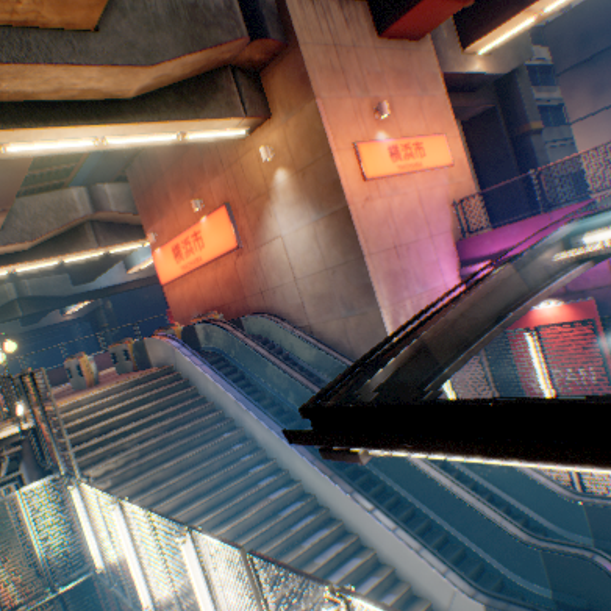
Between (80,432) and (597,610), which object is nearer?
(597,610)

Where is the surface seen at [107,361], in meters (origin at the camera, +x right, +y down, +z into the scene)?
(-11.80, 3.35, 28.17)

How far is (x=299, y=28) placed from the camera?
1415 cm

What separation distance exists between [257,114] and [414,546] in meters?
12.1

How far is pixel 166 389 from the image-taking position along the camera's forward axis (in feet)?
44.8

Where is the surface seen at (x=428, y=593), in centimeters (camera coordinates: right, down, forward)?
(222, 532, 929)

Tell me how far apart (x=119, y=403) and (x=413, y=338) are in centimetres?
1189

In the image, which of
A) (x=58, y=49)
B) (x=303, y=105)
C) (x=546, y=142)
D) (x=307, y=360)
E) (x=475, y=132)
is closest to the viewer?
(x=58, y=49)

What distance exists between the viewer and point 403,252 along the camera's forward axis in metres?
15.4

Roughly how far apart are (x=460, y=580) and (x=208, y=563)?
544cm

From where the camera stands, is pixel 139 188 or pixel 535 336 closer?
pixel 535 336

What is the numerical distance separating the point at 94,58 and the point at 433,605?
1281 centimetres

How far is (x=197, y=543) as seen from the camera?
227 inches

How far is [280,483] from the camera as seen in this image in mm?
11369

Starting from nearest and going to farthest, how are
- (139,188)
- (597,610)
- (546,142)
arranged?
(597,610)
(139,188)
(546,142)

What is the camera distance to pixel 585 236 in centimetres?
418

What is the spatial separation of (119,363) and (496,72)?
61.9 feet

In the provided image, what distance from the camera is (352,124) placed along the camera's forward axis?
1489 cm

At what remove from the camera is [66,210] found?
23012mm

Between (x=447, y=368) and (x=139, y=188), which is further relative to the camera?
(x=139, y=188)

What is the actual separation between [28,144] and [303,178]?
7.47 meters

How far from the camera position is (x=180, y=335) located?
18.4 meters

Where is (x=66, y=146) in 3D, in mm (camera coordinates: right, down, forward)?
(-5900, -3894, 11837)
